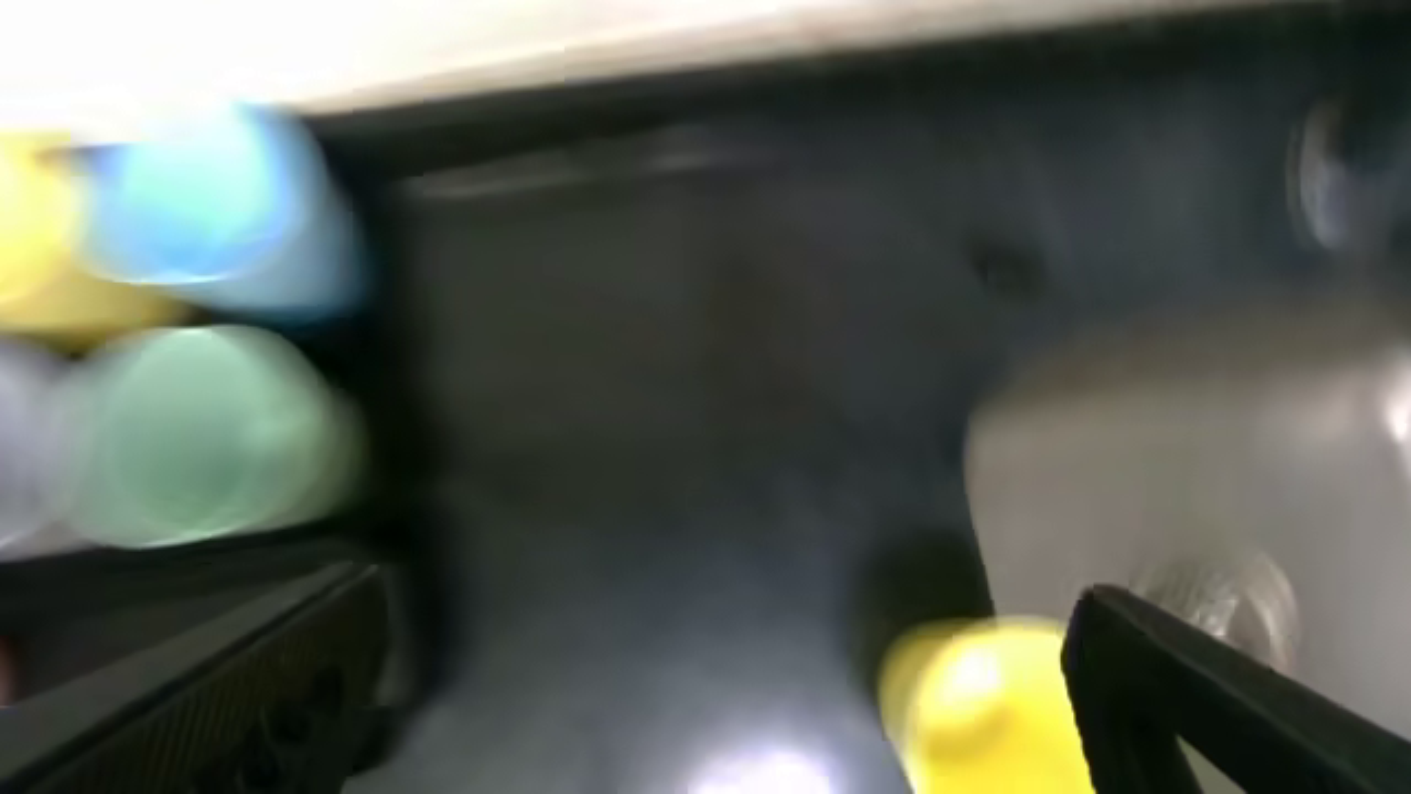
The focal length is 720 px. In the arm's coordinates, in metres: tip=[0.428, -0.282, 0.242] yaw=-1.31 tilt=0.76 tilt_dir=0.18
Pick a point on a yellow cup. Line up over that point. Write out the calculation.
Yellow cup: pixel (67, 307)
Spot straight below the gripper: (680, 626)
Offset right in the image ≈ -0.240 m
Offset up in the image ≈ 0.109 m
Image right, in the arm's axes = (cos(yaw), sin(yaw)) = (cos(-1.31), sin(-1.31)) = (0.258, -0.966)
Image up, in the arm's axes = (-sin(yaw), cos(yaw)) = (0.966, 0.258)
Move = offset right × image right + offset up × image up = -0.240 × (0.258, -0.966) + 0.109 × (0.966, 0.258) = (0.043, 0.260) m
Goal = tip + move = (0.428, -0.282) + (0.043, 0.260) = (0.471, -0.022) m
Length of the move = √(0.043² + 0.260²) = 0.264 m
Lined up before moving (within 0.02 m)? 0.264 ≥ 0.02, so no
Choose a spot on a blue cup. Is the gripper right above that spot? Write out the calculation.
Blue cup: pixel (223, 223)
Spot straight below the gripper: (680, 626)
Offset right in the image ≈ -0.173 m
Offset up in the image ≈ 0.135 m
Image right, in the arm's axes = (cos(yaw), sin(yaw)) = (cos(-1.31), sin(-1.31)) = (0.258, -0.966)
Image up, in the arm's axes = (-sin(yaw), cos(yaw)) = (0.966, 0.258)
Move = offset right × image right + offset up × image up = -0.173 × (0.258, -0.966) + 0.135 × (0.966, 0.258) = (0.086, 0.202) m
Goal = tip + move = (0.428, -0.282) + (0.086, 0.202) = (0.514, -0.080) m
Length of the move = √(0.086² + 0.202²) = 0.220 m
Lined up (within 0.02 m)? 0.220 ≥ 0.02, so no
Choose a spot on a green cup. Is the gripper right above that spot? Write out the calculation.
Green cup: pixel (212, 428)
Spot straight below the gripper: (680, 626)
Offset right in the image ≈ -0.167 m
Offset up in the image ≈ 0.061 m
Image right, in the arm's axes = (cos(yaw), sin(yaw)) = (cos(-1.31), sin(-1.31)) = (0.258, -0.966)
Image up, in the arm's axes = (-sin(yaw), cos(yaw)) = (0.966, 0.258)
Move = offset right × image right + offset up × image up = -0.167 × (0.258, -0.966) + 0.061 × (0.966, 0.258) = (0.016, 0.177) m
Goal = tip + move = (0.428, -0.282) + (0.016, 0.177) = (0.444, -0.105) m
Length of the move = √(0.016² + 0.177²) = 0.178 m
Lined up (within 0.02 m)? 0.178 ≥ 0.02, so no
